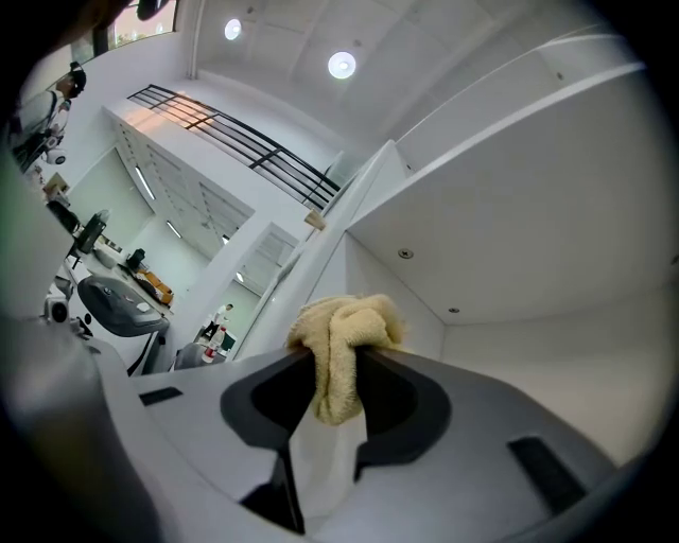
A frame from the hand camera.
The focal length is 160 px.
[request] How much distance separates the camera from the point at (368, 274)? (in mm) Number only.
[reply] 162
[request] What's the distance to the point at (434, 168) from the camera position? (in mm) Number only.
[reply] 80
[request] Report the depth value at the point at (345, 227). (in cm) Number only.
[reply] 15.8
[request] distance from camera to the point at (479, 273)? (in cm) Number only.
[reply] 12.5
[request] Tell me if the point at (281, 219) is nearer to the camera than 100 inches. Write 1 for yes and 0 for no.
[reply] 1
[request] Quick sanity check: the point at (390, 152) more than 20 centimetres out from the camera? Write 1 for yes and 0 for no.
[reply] 1
